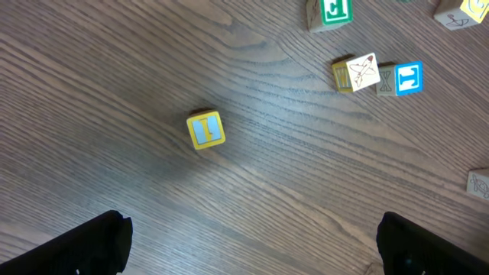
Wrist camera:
Is the pale wooden cube near column 477, row 180 on the left or right of the gripper as seen in the photo? Right
the yellow-faced cube near column 204, row 124 less than 9 cm from the end effector fingertips No
Checking: how far is the pale wooden cube near column 477, row 180 from my camera right now in centimeters? 30.3 cm
